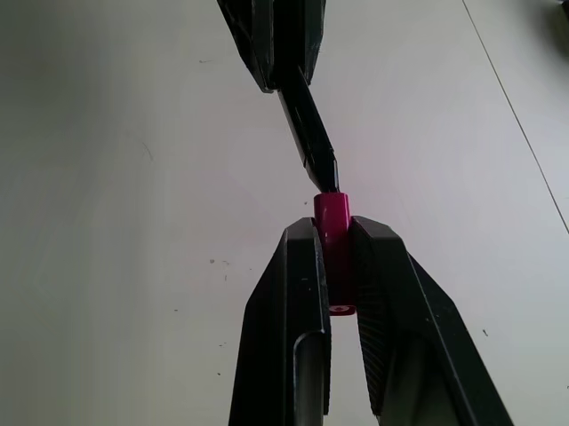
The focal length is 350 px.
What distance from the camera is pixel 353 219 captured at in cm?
9.5

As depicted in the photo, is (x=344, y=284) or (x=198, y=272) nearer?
(x=344, y=284)

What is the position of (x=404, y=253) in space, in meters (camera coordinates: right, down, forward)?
(0.026, 0.009, 0.072)

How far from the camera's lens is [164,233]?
0.605 feet

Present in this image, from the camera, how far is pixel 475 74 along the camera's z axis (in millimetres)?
298

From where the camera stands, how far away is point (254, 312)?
2.59 inches

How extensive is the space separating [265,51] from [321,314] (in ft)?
0.265

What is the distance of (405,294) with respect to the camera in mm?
65

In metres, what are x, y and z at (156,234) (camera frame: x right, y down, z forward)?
(-0.064, 0.012, 0.184)

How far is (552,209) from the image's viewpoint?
9.80 inches

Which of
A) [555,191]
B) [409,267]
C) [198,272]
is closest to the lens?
[409,267]

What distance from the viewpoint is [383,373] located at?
0.065m

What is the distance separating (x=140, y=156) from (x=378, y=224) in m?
0.158

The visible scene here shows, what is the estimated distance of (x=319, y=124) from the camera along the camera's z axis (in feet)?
0.347

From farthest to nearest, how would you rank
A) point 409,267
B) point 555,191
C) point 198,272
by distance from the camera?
point 555,191 → point 198,272 → point 409,267

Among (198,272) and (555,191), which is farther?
(555,191)

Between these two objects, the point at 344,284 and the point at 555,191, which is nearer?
the point at 344,284

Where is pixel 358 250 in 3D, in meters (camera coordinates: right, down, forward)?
(0.019, 0.009, 0.086)

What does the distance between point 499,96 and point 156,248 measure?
0.297 m

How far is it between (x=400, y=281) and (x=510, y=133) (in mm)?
274

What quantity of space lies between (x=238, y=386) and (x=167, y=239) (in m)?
0.138

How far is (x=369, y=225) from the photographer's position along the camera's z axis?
0.087m

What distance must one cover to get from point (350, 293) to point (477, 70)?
0.299 m
